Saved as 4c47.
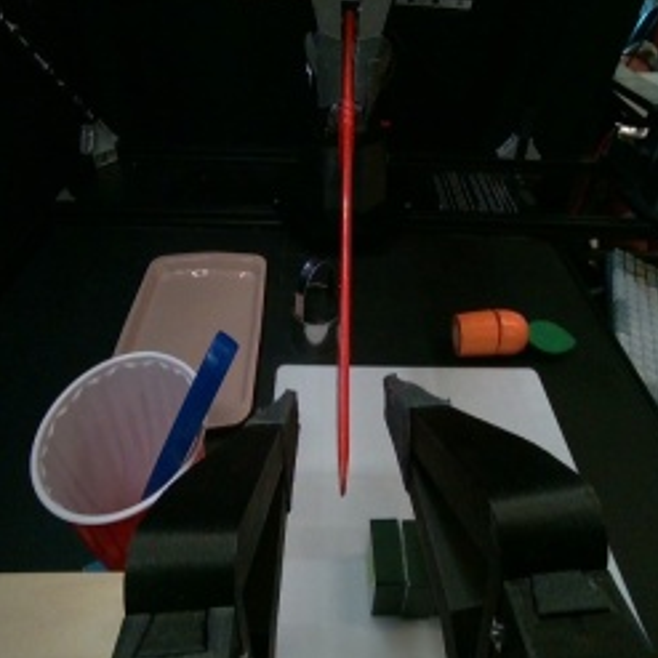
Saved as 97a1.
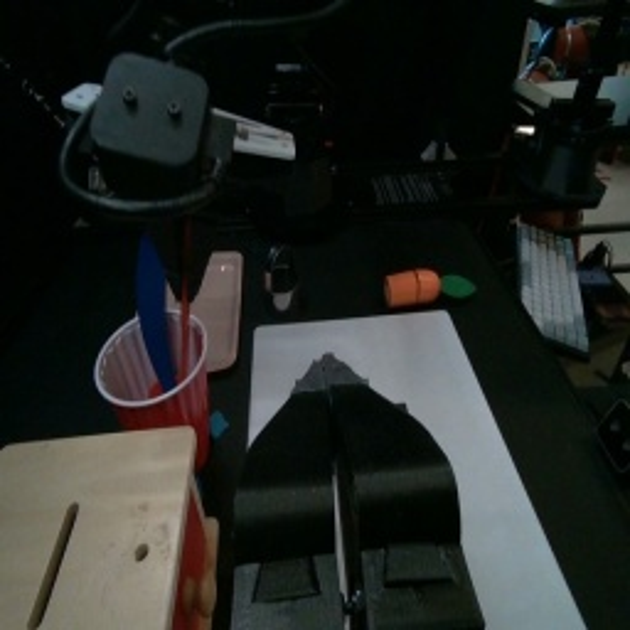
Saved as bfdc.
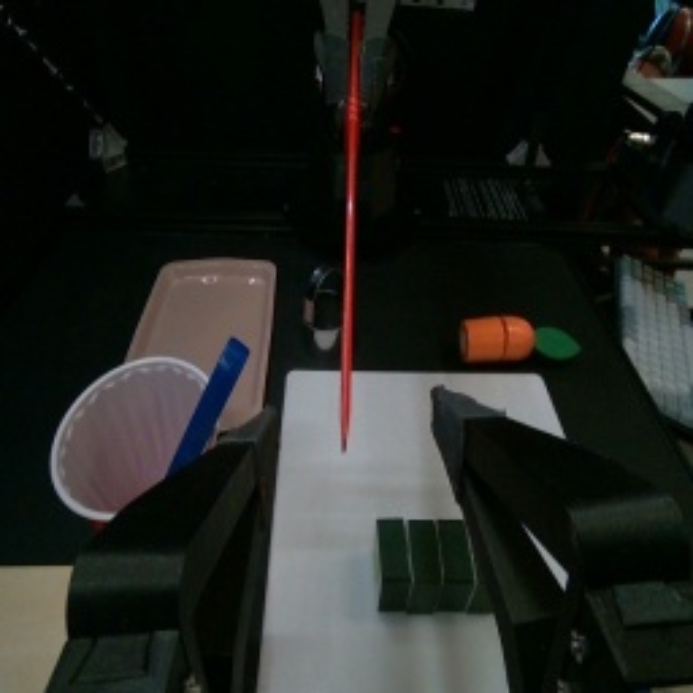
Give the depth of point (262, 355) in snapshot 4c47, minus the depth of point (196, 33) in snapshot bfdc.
-26.6 centimetres
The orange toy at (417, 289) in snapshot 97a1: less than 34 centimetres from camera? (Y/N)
N
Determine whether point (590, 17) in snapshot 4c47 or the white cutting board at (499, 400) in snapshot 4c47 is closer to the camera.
the white cutting board at (499, 400) in snapshot 4c47
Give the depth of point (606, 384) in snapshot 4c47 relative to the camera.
48.6 centimetres
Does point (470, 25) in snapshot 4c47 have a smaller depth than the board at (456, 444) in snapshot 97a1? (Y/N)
N
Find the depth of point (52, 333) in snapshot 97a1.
59.0 centimetres
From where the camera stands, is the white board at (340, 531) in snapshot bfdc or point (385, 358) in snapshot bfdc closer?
the white board at (340, 531) in snapshot bfdc
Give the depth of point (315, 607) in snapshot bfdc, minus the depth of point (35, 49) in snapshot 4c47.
-30.7 centimetres
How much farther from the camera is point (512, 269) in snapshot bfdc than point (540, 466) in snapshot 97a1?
24.8 centimetres
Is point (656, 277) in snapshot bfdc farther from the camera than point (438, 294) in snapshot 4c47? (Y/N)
Y
